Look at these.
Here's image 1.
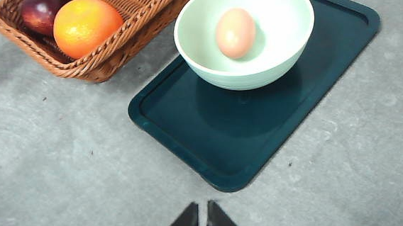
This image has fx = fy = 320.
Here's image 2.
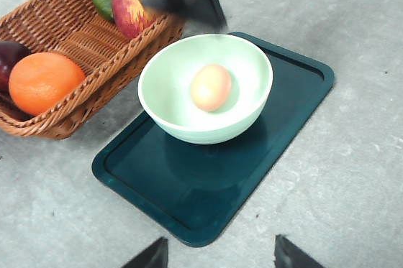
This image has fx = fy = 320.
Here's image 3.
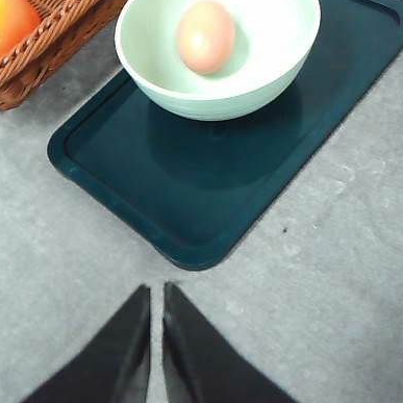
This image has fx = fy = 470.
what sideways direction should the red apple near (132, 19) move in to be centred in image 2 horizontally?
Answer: right
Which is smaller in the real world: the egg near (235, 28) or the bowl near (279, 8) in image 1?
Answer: the egg
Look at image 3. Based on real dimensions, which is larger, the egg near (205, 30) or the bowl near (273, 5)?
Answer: the bowl
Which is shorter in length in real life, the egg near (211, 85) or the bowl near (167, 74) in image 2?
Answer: the egg
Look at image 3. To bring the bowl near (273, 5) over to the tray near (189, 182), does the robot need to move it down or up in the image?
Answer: down
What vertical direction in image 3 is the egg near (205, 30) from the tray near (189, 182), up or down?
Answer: up
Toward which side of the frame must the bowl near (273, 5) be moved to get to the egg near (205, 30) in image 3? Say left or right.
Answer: left
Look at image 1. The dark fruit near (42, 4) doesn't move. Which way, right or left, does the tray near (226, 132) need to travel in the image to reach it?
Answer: left
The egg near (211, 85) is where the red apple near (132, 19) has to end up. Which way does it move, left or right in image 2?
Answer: right
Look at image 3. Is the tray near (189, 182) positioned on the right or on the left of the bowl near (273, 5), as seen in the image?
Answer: left
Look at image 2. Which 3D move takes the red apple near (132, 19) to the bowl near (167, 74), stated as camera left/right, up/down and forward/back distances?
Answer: right by 1.9 in, down by 3.0 in and back by 1.3 in
